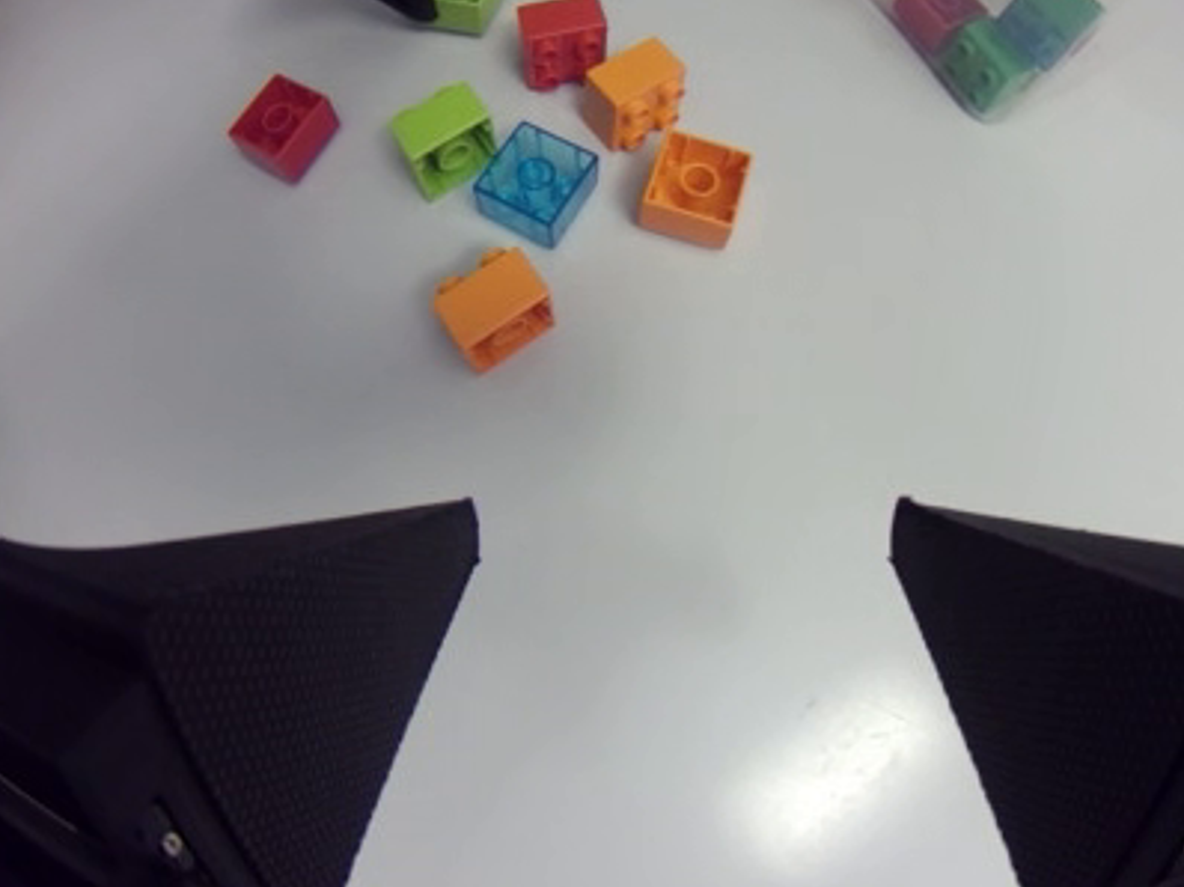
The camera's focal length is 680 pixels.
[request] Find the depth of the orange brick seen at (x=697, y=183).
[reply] about 23.4 cm
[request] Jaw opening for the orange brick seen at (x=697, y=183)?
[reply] about 3.2 cm
